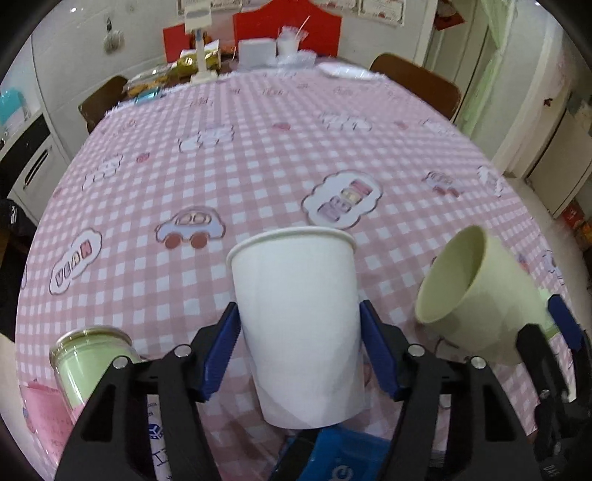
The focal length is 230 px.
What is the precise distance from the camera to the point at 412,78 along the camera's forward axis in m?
0.55

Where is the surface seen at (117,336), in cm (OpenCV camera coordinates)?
(-10.7, 5.2, 9.5)

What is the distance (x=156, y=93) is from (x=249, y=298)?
0.56 meters

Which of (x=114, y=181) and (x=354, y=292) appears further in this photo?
(x=114, y=181)

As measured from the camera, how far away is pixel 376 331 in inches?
3.52

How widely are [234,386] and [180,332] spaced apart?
53mm

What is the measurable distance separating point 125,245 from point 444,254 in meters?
0.27

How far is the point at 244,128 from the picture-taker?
0.28 m

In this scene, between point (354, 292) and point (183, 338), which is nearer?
point (354, 292)

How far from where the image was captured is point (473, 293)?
0.301 ft

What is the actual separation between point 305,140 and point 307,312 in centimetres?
23.9

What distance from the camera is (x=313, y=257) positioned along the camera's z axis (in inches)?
3.85

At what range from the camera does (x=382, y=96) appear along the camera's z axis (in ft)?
1.33

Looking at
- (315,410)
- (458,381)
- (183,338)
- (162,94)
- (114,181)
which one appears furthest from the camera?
(162,94)

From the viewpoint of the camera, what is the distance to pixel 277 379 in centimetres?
8.8

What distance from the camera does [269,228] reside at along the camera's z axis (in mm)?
189

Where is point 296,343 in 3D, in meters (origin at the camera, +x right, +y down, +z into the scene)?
(-0.001, 0.039, 0.088)

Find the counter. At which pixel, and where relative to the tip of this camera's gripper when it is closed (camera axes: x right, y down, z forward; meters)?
[259,148], offset (-0.046, -0.153, 0.121)
